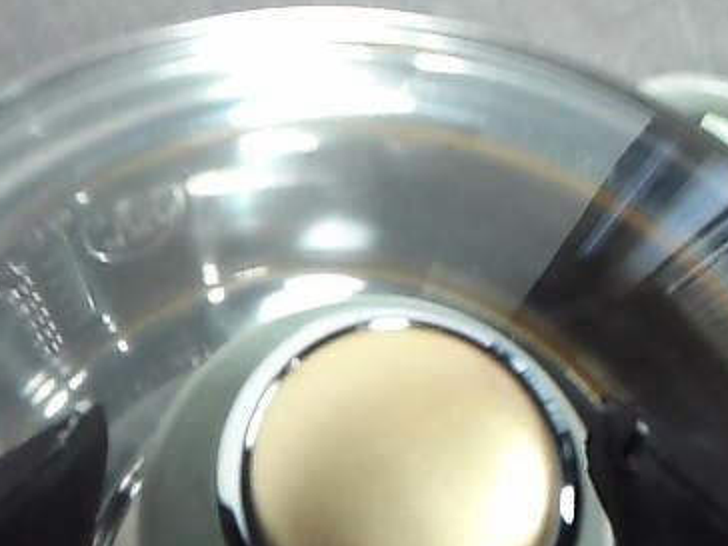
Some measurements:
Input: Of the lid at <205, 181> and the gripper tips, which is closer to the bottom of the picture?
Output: the gripper tips
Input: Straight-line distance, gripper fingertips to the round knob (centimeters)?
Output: 2.0 centimeters
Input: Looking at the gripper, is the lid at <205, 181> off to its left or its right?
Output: left
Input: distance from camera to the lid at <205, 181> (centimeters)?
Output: 22.0 centimeters
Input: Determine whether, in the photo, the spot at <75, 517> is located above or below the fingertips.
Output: below
